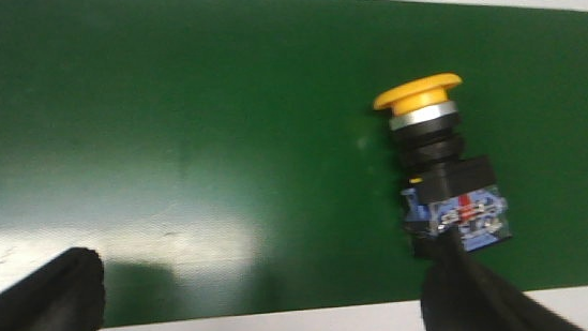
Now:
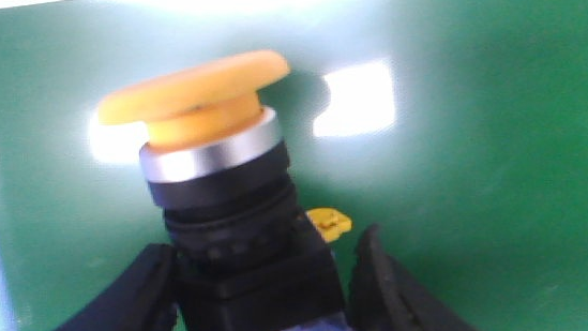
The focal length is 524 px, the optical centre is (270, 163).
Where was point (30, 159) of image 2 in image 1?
out of view
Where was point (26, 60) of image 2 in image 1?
out of view
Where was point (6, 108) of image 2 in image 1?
out of view
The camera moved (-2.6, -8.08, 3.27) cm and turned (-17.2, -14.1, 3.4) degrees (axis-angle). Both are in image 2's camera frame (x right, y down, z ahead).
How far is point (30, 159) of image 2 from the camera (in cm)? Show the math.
Same point in image 1: out of view, so can't triangulate
Depth by eye ≈ 19.3 cm
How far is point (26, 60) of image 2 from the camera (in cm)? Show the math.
Same point in image 1: out of view, so can't triangulate
Depth by eye ≈ 18.8 cm
